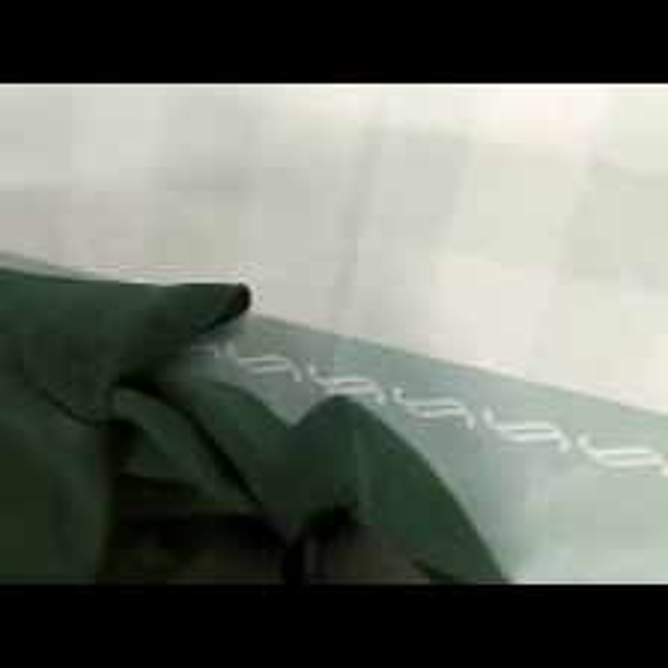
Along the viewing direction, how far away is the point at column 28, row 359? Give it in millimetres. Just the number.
280
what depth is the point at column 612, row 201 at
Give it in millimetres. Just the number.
241
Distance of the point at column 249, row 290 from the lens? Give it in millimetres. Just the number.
283
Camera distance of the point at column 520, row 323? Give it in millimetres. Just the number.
257
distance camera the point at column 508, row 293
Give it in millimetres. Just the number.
256
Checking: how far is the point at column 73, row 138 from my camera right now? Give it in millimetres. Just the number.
291
